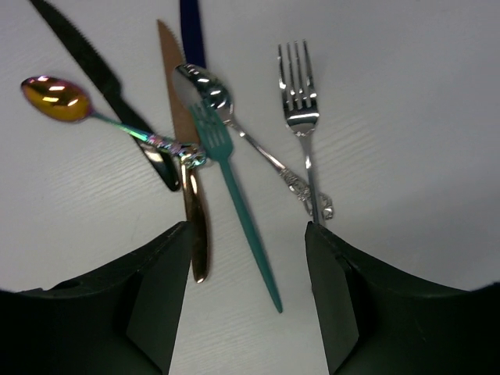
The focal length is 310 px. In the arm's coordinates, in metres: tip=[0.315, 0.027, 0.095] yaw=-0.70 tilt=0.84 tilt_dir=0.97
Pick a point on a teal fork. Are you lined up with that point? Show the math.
Teal fork: pixel (235, 188)
Spot straight below the gripper: (262, 209)
Error right in the picture ≈ -0.021 m
Error up in the picture ≈ 0.017 m
Picture right, in the arm's axes = (cos(yaw), sin(yaw)) = (cos(-0.70), sin(-0.70)) = (0.765, -0.644)
Picture up, in the arm's axes = (-sin(yaw), cos(yaw)) = (0.644, 0.765)
Move = error right × picture right + error up × picture up = -0.021 × (0.765, -0.644) + 0.017 × (0.644, 0.765) = (-0.005, 0.027) m
Target = tip + move = (0.315, 0.027) + (-0.005, 0.027) = (0.310, 0.054) m
Length of the move = √((-0.005)² + 0.027²) = 0.027 m
Lined up (within 0.02 m)? 0.027 ≥ 0.02, so no
